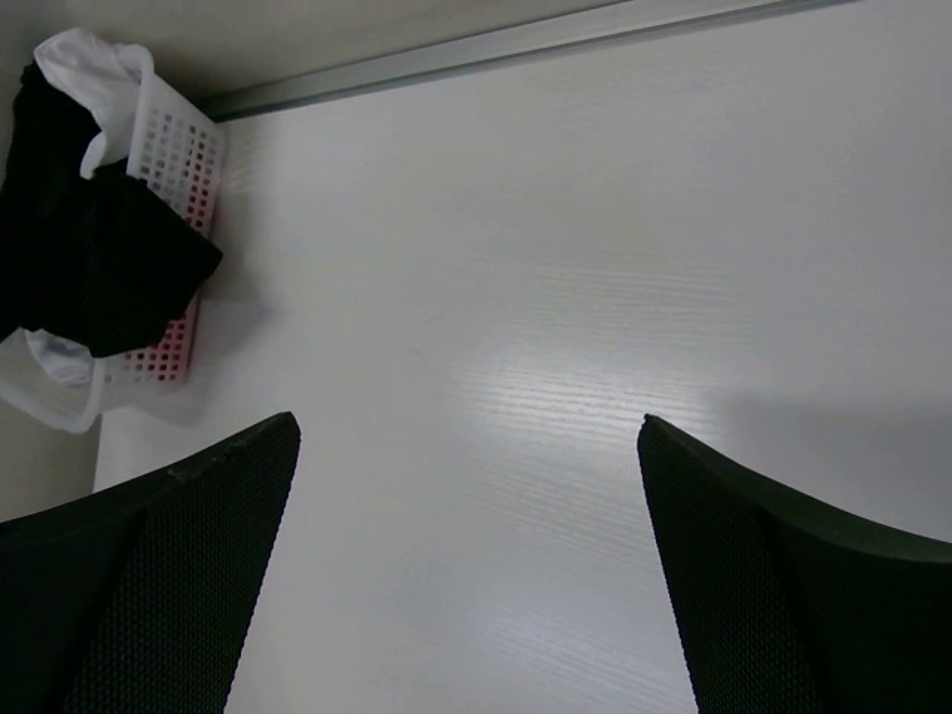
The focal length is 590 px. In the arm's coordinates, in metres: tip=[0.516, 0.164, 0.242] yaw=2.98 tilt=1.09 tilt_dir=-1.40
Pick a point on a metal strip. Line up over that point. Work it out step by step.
Metal strip: at (384, 67)
Going straight down, the gripper lands at: (689, 427)
Offset right in the image ≈ -0.233 m
Offset up in the image ≈ 0.297 m
Image right, in the arm's axes = (cos(yaw), sin(yaw)) = (cos(2.98), sin(2.98)) = (-0.987, 0.161)
Image up, in the arm's axes = (-sin(yaw), cos(yaw)) = (-0.161, -0.987)
Move = offset right · image right + offset up · image up = -0.233 · (-0.987, 0.161) + 0.297 · (-0.161, -0.987) = (0.182, -0.331) m
Target = tip + move = (0.516, 0.164) + (0.182, -0.331) = (0.698, -0.167) m
Length of the move = √(0.182² + (-0.331)²) = 0.378 m
Lined up before the move (within 0.02 m)? 0.378 ≥ 0.02, so no
